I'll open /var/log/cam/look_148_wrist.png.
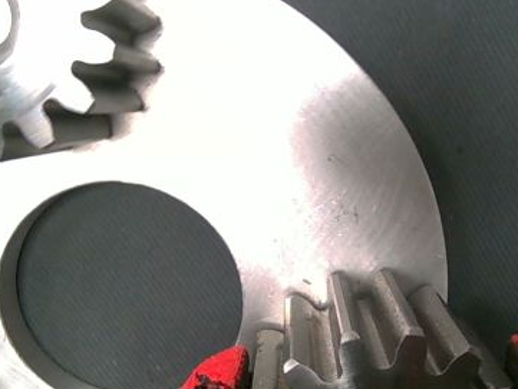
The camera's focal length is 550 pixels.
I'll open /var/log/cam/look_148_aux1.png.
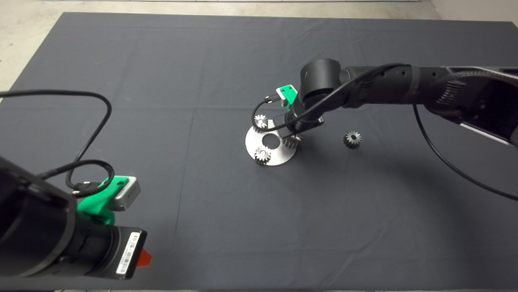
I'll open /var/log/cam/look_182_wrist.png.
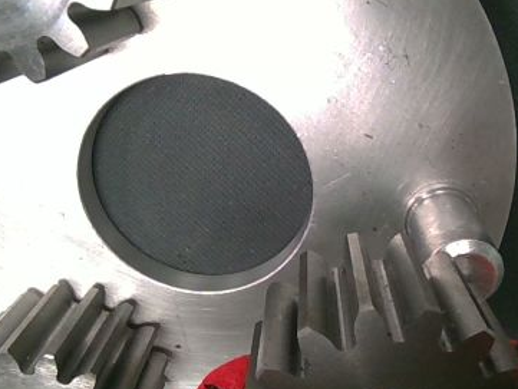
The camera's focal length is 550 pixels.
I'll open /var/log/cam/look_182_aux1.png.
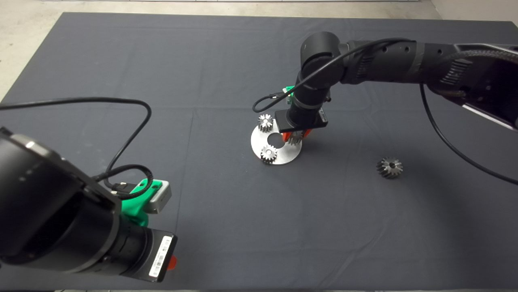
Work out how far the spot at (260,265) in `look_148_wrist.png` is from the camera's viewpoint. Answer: Roughly 5 in.
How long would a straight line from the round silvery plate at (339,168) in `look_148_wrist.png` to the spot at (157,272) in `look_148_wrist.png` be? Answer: It comes to 2 in.
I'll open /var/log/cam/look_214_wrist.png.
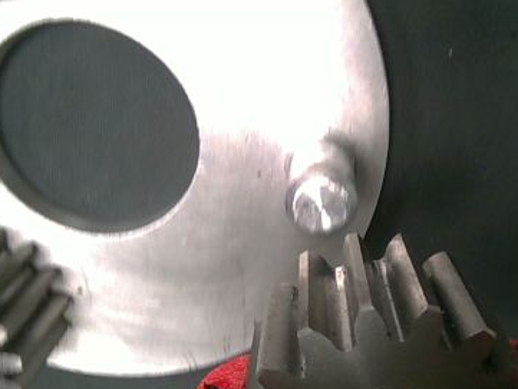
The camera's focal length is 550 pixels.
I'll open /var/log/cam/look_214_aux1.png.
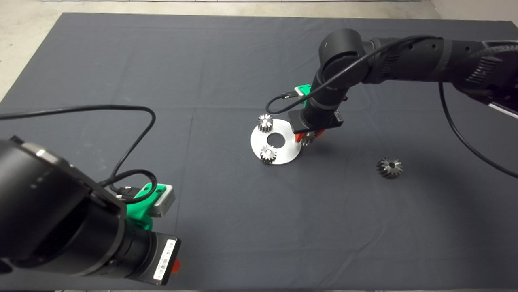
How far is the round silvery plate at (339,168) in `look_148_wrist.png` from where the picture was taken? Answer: Approximately 4 in.
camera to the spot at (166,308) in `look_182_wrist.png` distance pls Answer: The camera is 5 in from the spot at (166,308) in `look_182_wrist.png`.
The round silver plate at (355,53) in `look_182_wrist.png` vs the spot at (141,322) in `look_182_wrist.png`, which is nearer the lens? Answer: The round silver plate at (355,53) in `look_182_wrist.png` is the nearer one.
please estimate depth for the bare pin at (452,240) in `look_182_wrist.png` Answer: I'd say 4 in.
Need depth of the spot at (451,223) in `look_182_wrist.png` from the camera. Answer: The depth is 4 in.
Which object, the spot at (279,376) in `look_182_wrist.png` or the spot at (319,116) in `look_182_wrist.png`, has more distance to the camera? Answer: The farther one is the spot at (319,116) in `look_182_wrist.png`.
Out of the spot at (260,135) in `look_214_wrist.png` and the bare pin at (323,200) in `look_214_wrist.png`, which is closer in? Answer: The bare pin at (323,200) in `look_214_wrist.png` is in front.
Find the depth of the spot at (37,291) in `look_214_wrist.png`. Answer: 6 in from the camera.
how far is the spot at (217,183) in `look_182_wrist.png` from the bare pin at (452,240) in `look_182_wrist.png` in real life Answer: I get 2 in.
